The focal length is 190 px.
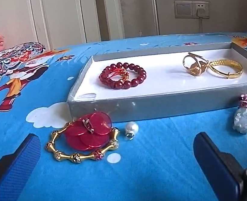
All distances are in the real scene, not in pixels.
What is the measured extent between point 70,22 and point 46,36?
19.1 centimetres

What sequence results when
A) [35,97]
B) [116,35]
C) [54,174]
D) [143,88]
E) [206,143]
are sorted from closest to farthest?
[206,143], [54,174], [143,88], [35,97], [116,35]

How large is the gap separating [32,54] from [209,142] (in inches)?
29.61

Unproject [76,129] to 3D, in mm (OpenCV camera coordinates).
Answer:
(-44, 29, 175)

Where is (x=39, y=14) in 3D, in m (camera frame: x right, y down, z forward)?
(-0.477, -0.479, 0.899)

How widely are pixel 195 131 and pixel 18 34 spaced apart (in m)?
1.185

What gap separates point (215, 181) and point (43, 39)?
110.3 cm

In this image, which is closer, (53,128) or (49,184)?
(49,184)

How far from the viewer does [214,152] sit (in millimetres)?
87

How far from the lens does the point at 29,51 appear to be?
2.241 feet

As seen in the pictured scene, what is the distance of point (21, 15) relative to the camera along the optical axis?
925mm

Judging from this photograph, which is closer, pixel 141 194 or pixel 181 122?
pixel 141 194

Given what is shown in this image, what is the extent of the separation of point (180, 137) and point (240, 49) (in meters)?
0.245

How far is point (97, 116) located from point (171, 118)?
3.26 inches

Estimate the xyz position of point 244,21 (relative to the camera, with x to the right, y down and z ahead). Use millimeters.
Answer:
(626, -383, 739)

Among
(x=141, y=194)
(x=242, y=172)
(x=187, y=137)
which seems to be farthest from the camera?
(x=187, y=137)

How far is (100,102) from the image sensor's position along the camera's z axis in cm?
19.5

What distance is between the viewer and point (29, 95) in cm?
30.1

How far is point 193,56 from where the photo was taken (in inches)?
10.41

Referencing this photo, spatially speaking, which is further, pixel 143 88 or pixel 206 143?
pixel 143 88

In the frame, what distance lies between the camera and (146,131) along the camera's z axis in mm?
193

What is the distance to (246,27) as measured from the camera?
75.2 centimetres

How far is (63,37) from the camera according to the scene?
3.098ft
